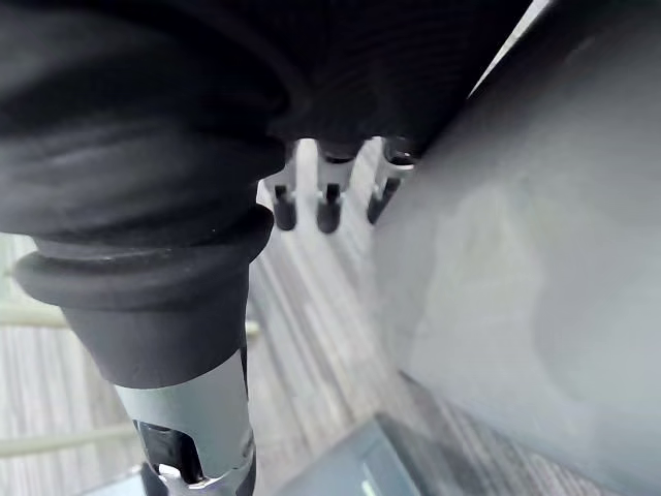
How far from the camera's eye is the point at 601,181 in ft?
0.146

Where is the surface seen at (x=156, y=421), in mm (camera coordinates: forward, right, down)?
(72, -38, 37)

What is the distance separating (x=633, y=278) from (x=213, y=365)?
3.39 inches

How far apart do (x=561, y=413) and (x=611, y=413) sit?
0.047 ft

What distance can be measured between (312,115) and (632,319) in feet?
0.255

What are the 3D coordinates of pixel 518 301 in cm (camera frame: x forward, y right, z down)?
(8.7, 5.5, 1.1)

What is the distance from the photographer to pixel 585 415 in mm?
78

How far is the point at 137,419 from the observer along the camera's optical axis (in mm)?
74

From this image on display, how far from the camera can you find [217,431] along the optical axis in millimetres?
77

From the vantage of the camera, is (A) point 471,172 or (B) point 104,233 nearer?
(B) point 104,233

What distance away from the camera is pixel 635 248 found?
0.042 m

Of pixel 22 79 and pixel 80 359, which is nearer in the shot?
pixel 22 79

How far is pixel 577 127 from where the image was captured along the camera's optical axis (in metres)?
0.050

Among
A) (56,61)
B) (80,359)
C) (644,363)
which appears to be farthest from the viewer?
(80,359)

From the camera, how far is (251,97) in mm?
52

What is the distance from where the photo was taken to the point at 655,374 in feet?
0.199

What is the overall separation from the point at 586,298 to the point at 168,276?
87mm

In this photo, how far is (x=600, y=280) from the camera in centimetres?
6.5

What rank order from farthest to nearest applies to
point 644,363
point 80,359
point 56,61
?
point 80,359 > point 644,363 > point 56,61

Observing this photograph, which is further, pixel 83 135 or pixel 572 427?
pixel 572 427

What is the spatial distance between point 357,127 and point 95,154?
0.054 meters

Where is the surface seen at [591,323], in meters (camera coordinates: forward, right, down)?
(0.070, 0.060, 0.014)

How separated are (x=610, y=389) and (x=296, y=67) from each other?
9.4 cm
